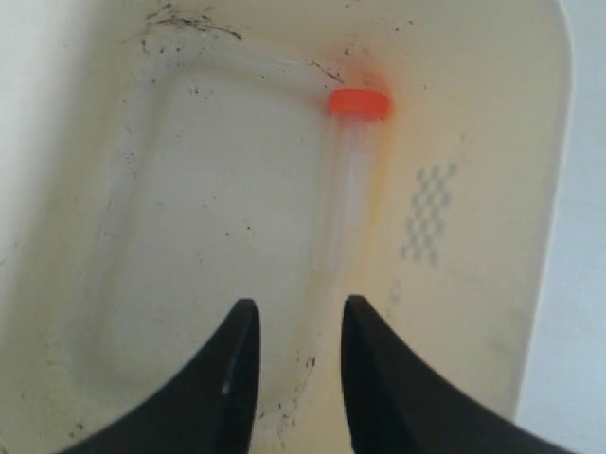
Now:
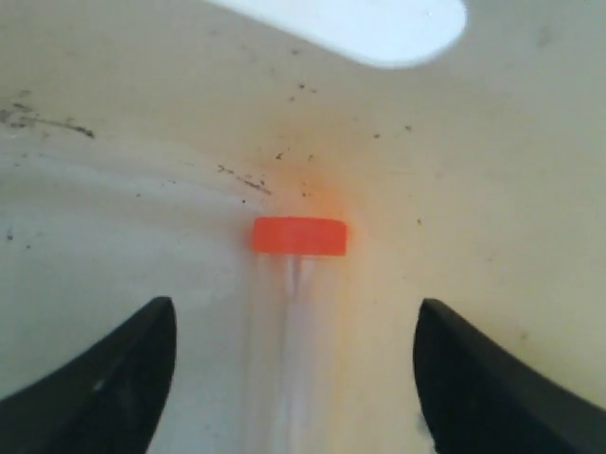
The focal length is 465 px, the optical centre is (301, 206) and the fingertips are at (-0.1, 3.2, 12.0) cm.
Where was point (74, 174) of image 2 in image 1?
[229, 61]
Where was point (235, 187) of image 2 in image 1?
[320, 77]
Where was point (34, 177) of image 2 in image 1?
[209, 61]
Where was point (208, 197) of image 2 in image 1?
[304, 81]
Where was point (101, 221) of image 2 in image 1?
[242, 90]
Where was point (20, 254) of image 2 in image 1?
[201, 102]
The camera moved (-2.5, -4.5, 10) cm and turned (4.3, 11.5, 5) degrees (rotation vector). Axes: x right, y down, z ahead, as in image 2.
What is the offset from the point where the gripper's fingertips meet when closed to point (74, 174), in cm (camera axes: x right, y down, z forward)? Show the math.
Match in image 1: (229, 61)
Lens distortion: small
With the camera's turn undone = (229, 61) rotated by (-4.3, -11.5, -5) degrees = (120, 103)
Disparity in y = 103 − 174 = -71 px
Pixels from centre = 103 − 206 = -103 px
Depth = (focal length × move down − pixels from centre × move ahead) / disparity = (465 × (-4.5) − (-103) × 10) / (-71) = (-2092.5 − (-1030)) / (-71) = -1062.5 / (-71) = 15.0 cm
Right of the camera = (x − centre x) × depth / focal length = (74 − 301) × 15.0 / 465 = -7.3 cm
Down from the camera = (y − centre y) × depth / focal length = (174 − 206) × 15.0 / 465 = -1.0 cm
From the fingertips = (right, down, depth) − fingertips = (-7.3, -1.0, 15.0) − (-0.1, 3.2, 12.0) = (-7.2, -4.2, 3.0) cm
Would closing now pinch that exact spot? no
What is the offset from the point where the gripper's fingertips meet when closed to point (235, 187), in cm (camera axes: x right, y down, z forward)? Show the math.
Match in image 1: (320, 77)
Lens distortion: small
With the camera's turn undone = (320, 77) rotated by (-4.3, -11.5, -5) degrees = (217, 115)
Disparity in y = 115 − 187 = -72 px
Pixels from centre = 115 − 206 = -91 px
Depth = (focal length × move down − pixels from centre × move ahead) / disparity = (465 × (-4.5) − (-91) × 10) / (-72) = (-2092.5 − (-910)) / (-72) = -1182.5 / (-72) = 16.4 cm
Right of the camera = (x − centre x) × depth / focal length = (235 − 301) × 16.4 / 465 = -2.3 cm
Down from the camera = (y − centre y) × depth / focal length = (187 − 206) × 16.4 / 465 = -0.7 cm
From the fingertips = (right, down, depth) − fingertips = (-2.3, -0.7, 16.4) − (-0.1, 3.2, 12.0) = (-2.2, -3.9, 4.4) cm
Would closing now pinch that exact spot? no
